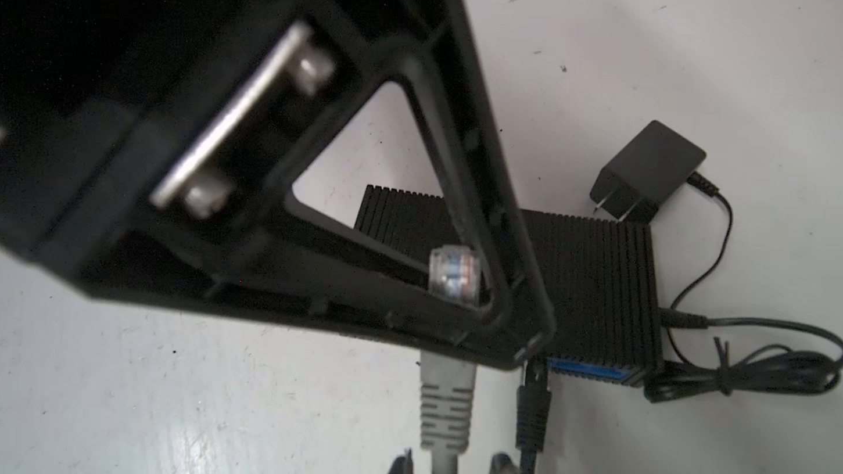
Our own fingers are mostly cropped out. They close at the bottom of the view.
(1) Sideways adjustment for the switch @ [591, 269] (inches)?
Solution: It comes to 2.5in to the right.
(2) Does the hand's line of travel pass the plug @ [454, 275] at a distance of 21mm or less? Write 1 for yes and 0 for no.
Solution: 0
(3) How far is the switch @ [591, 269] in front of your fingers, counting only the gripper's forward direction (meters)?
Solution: 0.092m more.
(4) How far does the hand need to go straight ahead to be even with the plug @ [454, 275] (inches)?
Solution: Estimated 0.4in.
